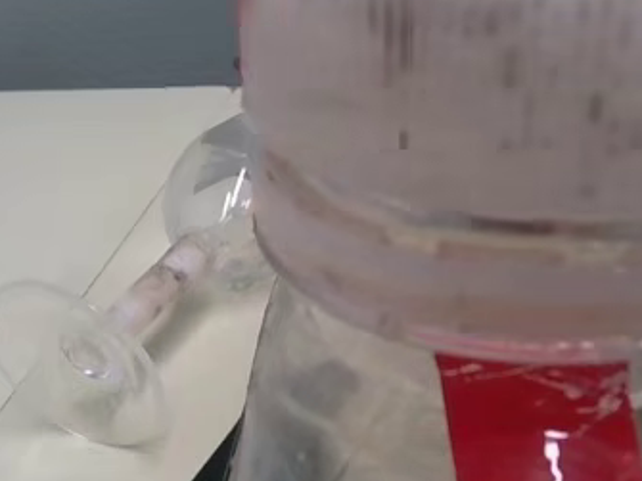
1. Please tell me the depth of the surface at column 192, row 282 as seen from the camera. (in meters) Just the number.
0.338
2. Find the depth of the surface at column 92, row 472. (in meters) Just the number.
0.267
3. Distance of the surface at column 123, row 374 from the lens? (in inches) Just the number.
10.9
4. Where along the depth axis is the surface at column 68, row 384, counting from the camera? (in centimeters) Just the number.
28.6
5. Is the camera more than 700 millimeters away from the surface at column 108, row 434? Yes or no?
no
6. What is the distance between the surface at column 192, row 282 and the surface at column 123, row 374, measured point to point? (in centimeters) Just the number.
6.9
